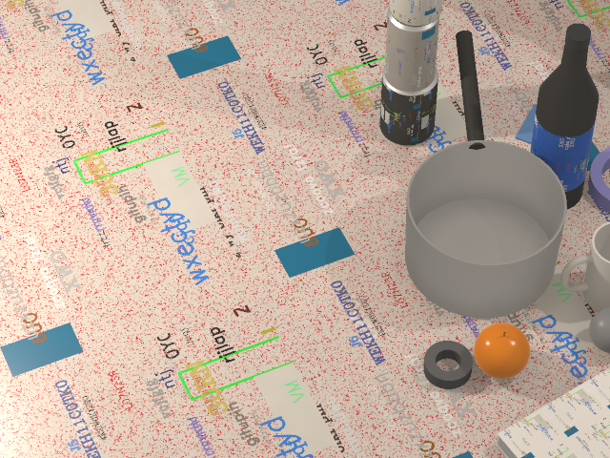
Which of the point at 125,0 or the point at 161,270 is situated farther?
the point at 125,0

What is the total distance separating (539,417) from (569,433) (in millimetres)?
41

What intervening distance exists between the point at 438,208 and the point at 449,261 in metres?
0.191

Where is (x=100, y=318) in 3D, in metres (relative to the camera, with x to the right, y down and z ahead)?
(-0.258, 0.112, 2.609)

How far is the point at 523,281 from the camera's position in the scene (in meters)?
2.565

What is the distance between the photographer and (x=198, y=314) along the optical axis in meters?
2.614

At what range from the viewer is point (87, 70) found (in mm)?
2868

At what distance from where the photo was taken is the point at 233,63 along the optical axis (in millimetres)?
2876

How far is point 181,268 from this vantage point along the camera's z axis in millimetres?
2658

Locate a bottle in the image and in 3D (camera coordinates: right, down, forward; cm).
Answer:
[567, 115], at (32.6, -14.0, 257.0)

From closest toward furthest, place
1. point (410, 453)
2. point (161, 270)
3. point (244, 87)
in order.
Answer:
point (410, 453) < point (161, 270) < point (244, 87)

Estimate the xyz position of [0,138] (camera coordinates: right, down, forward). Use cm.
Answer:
(-41.1, -12.1, 279.0)

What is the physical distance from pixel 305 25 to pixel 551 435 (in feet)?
2.478

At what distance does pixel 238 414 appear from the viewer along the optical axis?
252.2 centimetres

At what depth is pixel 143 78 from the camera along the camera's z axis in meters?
2.858

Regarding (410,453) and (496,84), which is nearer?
(410,453)

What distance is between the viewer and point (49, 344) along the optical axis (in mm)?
2584

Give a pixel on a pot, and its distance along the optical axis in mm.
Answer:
[482, 218], 2706 mm

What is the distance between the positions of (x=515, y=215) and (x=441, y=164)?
13.2 centimetres
